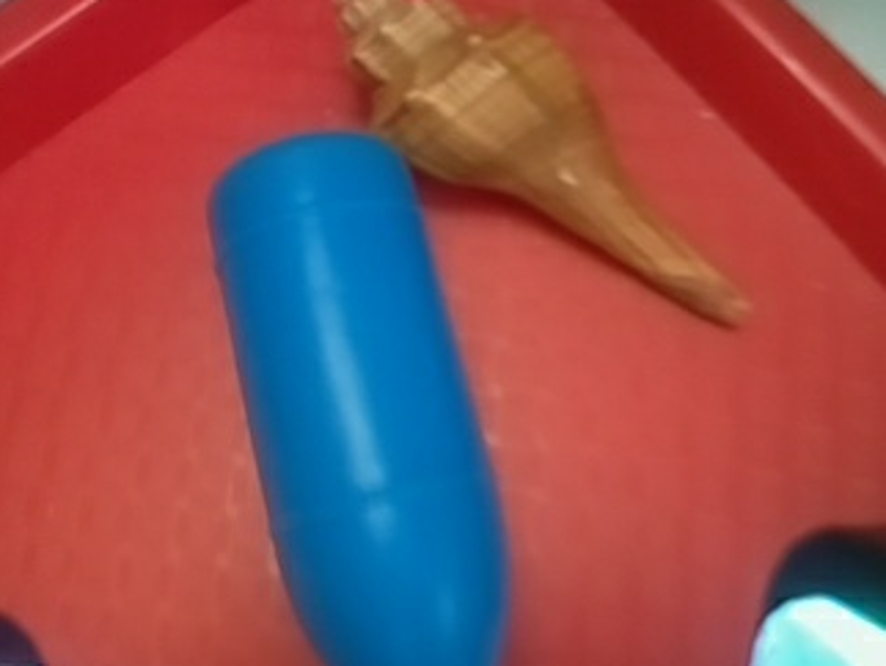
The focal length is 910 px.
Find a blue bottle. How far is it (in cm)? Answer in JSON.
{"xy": [353, 386], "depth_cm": 12.8}
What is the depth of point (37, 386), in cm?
15.3
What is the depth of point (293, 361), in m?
0.130
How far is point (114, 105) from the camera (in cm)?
16.7
